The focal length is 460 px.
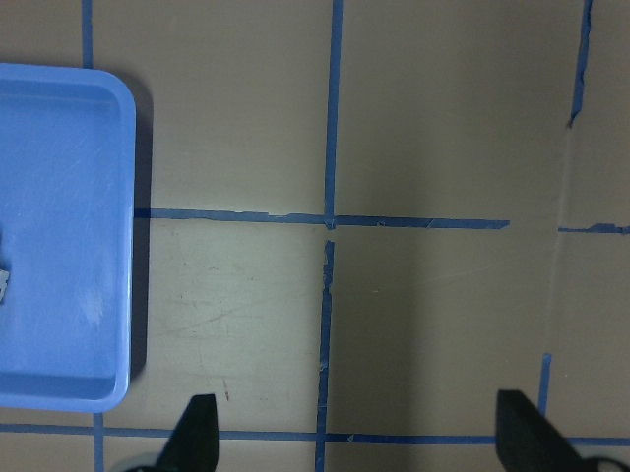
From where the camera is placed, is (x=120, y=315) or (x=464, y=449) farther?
(x=464, y=449)

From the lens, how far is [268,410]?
0.492 meters

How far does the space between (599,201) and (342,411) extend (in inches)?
13.75

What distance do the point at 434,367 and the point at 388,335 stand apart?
0.062m

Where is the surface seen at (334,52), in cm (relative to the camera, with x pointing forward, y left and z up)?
(44.2, -1.4, 17.8)

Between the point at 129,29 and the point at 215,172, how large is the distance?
158mm

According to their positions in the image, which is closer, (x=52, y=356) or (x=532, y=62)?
(x=532, y=62)

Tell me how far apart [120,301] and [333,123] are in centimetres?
27.7

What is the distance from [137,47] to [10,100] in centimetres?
13.5

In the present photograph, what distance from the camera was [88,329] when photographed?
473 mm

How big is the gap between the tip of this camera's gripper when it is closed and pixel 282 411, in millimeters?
361

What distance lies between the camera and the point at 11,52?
43.7 cm

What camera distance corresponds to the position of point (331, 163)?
45.7 centimetres

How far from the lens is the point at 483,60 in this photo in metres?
0.446

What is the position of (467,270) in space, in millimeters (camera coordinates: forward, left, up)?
(475, -154, -37)

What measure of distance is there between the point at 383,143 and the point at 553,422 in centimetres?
36.0

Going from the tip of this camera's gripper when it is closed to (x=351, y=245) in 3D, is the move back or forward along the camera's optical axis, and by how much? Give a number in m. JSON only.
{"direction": "forward", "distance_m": 0.308}

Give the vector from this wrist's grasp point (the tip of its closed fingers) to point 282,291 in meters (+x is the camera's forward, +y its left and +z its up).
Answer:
(0.314, 0.051, 0.000)

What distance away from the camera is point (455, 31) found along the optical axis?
44.2 cm

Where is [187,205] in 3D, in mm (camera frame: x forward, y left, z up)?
(460, 133, 31)

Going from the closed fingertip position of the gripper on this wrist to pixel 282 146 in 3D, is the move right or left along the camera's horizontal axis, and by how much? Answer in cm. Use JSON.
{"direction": "left", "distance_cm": 4.9}

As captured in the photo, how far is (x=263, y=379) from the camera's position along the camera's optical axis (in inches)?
19.17

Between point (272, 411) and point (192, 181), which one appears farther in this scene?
point (272, 411)

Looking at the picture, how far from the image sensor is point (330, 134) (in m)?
0.453

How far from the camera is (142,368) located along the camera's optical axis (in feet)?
1.583
